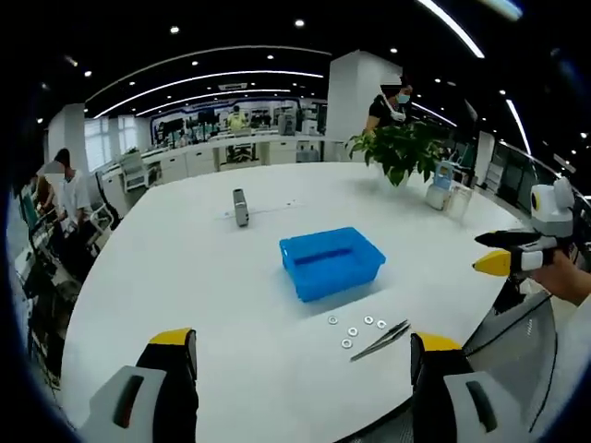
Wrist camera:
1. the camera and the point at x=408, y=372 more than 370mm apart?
No.
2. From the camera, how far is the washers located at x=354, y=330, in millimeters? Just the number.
267
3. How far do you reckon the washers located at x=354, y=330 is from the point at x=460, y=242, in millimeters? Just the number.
486
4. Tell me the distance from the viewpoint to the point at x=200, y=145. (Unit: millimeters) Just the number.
2165
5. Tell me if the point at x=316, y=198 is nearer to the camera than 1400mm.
Yes.
